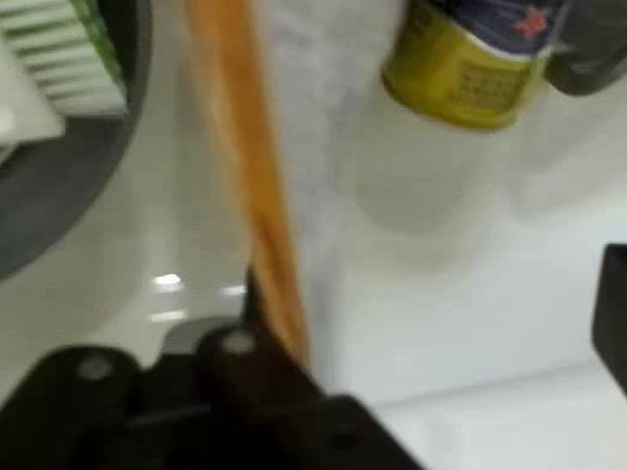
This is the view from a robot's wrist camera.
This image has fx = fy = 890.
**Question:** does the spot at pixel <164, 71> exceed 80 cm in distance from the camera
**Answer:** Nope

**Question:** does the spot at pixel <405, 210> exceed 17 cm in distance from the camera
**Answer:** Yep

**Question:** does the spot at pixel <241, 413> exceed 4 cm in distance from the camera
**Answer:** Yep

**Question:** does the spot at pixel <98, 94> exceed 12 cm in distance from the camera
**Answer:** Yep

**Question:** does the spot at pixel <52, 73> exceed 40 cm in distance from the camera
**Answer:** Nope

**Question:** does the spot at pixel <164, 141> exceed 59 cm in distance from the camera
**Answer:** Nope

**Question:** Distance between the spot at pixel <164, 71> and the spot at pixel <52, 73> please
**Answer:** About 11.4 cm

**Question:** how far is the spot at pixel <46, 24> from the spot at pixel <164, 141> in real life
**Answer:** About 14.7 cm

